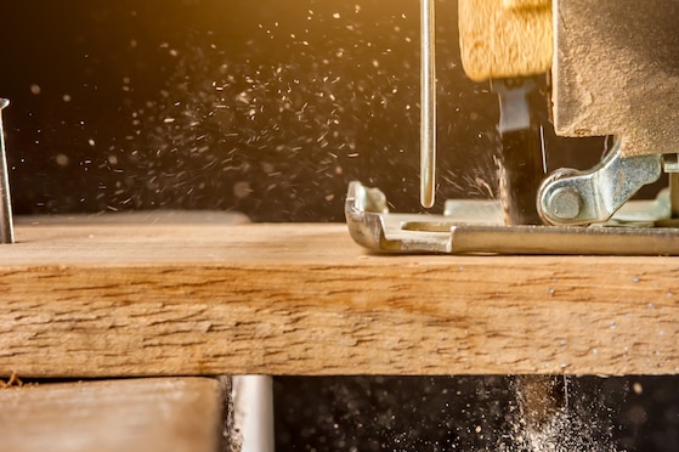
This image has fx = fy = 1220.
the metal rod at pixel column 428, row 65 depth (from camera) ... 22.5 centimetres
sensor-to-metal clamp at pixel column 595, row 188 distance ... 21.8 centimetres
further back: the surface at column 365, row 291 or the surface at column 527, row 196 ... the surface at column 527, row 196
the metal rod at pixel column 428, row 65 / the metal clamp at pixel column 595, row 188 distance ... 3.8 centimetres
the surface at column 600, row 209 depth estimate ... 21.8 centimetres
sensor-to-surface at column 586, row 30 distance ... 21.2 centimetres
